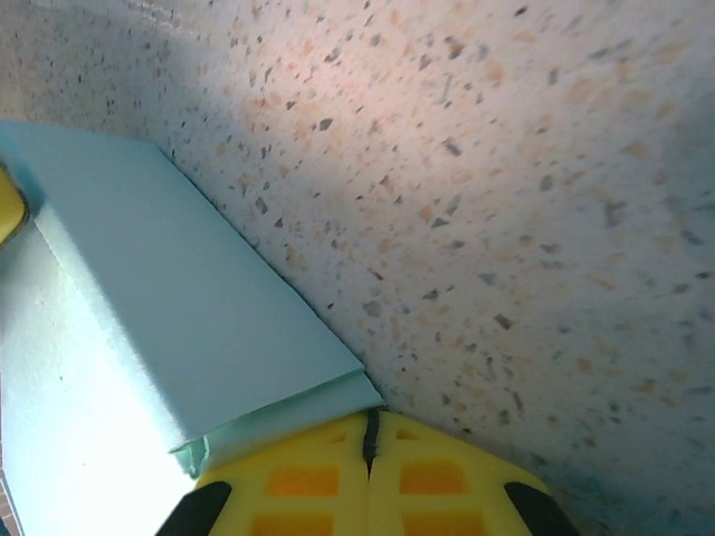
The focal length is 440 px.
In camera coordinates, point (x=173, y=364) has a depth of seventy-two millimetres.
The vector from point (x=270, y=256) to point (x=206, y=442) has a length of fifty-one millimetres.
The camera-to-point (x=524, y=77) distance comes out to sixty-three millimetres.
